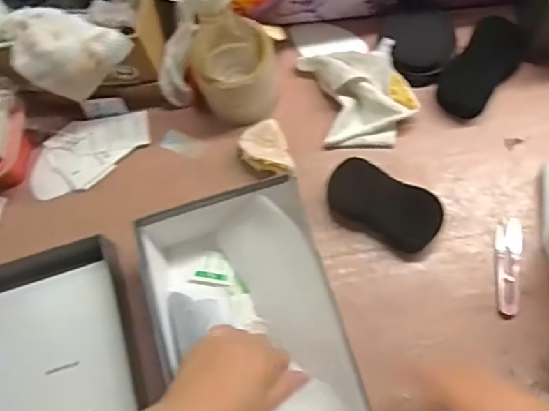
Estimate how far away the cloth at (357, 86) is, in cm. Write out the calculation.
Opposite edges: (348, 51), (382, 147)
Real size parallel to the image plane ≈ 11.5 cm
Size in the image = √((382 − 348)² + (147 − 51)²) = 102 px
Focal length ≈ 550 px
Distance = focal length × real size ÷ size in the image = 550 × 11.5 ÷ 102 = 62.0 cm
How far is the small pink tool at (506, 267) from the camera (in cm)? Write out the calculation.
Opposite edges: (508, 217), (508, 318)
Real size parallel to the image plane ≈ 10.5 cm
Size in the image = 318 − 217 = 101 px
Distance = focal length × real size ÷ size in the image = 550 × 10.5 ÷ 101 = 57.2 cm
